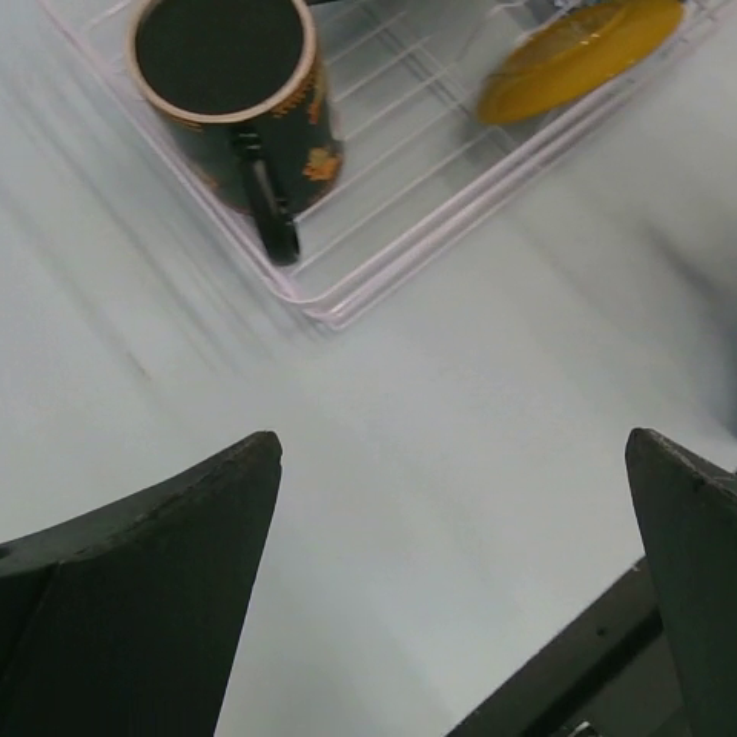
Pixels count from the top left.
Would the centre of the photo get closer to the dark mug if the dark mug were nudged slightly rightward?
yes

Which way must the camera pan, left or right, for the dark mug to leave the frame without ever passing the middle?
right

